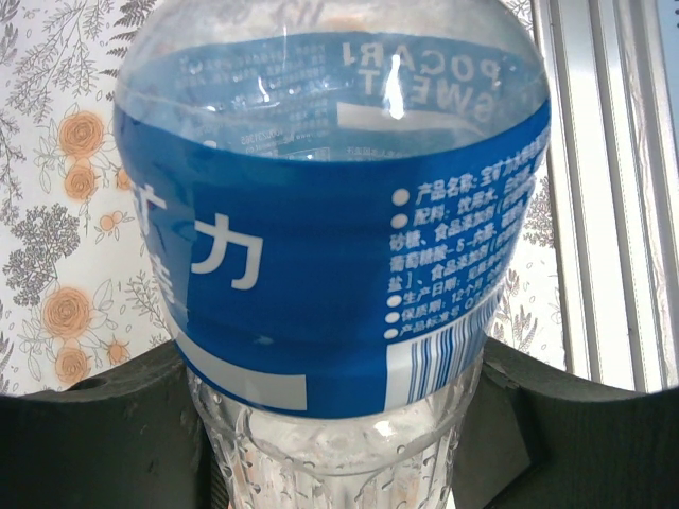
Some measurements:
The range from the camera to the spot at column 610, row 380 is 0.29 m.
In this image, the depth of the spot at column 555, row 25 is roughly 0.32 m.
The distance of the spot at column 651, row 203 from the spot at column 587, row 241 is about 0.06 m.
